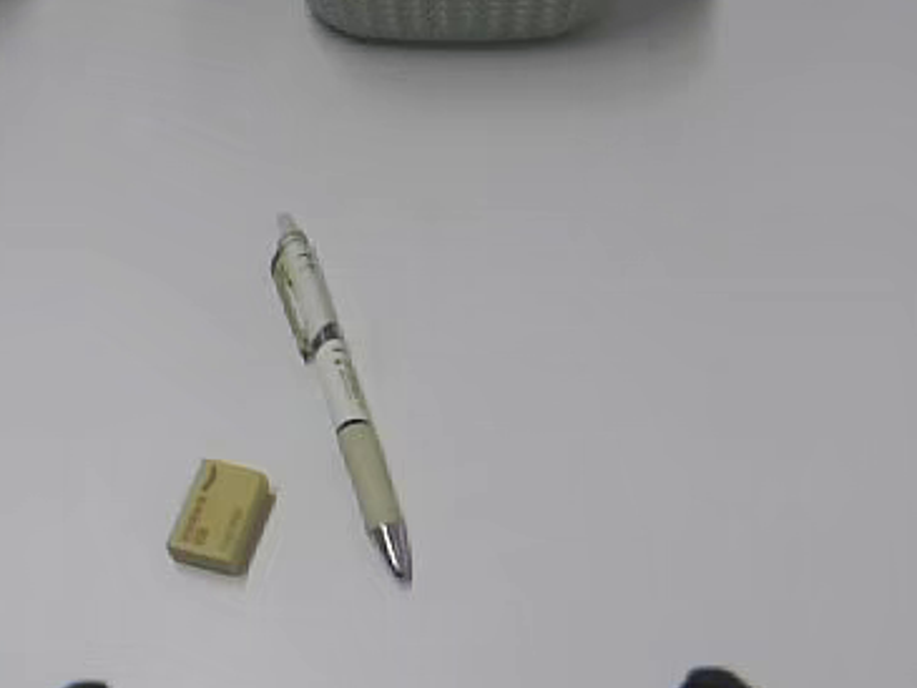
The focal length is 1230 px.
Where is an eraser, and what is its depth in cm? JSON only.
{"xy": [214, 536], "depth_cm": 36.8}
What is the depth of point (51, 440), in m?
0.399
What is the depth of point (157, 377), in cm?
41.0
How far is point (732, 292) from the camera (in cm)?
42.1
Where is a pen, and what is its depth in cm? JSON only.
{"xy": [302, 290], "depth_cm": 41.6}
